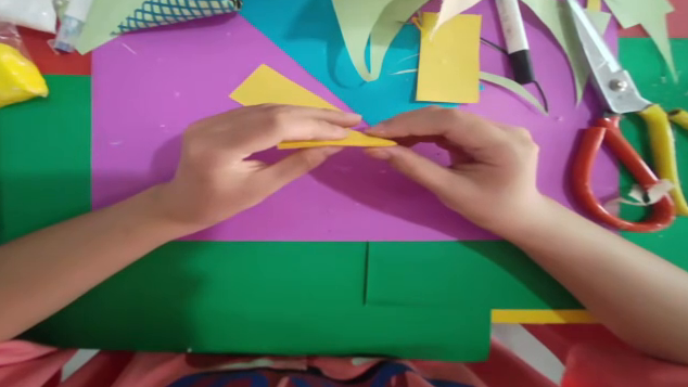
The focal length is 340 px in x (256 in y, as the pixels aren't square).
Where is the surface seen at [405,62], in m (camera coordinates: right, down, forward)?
(0.043, -0.122, 0.227)

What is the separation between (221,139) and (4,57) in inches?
7.23

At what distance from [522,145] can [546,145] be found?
0.115 meters

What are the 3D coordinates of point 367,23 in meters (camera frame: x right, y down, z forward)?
(0.015, -0.143, 0.198)

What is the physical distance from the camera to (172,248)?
232 millimetres

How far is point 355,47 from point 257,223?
17.2 centimetres

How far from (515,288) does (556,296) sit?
31 mm

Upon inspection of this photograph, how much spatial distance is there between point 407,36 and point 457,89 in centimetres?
6.1

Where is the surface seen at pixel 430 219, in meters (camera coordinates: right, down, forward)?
(0.060, 0.023, 0.260)

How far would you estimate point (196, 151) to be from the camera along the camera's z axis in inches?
5.88

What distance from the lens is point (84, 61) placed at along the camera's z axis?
0.674ft

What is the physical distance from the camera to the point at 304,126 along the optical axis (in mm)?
152

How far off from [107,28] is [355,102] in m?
0.191

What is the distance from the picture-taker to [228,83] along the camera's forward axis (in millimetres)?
219

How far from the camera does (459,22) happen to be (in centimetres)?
21.9

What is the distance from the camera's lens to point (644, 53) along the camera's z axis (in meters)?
0.252

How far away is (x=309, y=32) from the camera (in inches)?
8.50

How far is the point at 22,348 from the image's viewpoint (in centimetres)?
22.4
